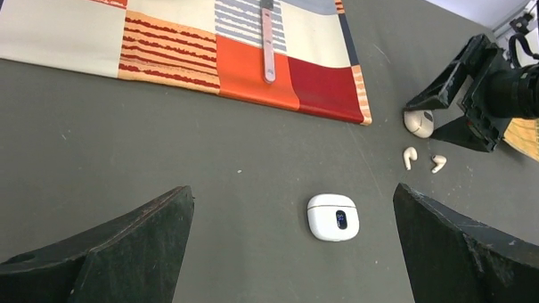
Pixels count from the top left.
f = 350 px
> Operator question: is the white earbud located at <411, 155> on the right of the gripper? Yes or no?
Yes
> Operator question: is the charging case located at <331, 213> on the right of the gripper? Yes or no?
Yes
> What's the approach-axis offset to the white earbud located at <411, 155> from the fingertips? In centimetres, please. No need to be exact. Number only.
21
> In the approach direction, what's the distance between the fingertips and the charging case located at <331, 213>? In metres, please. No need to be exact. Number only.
0.09
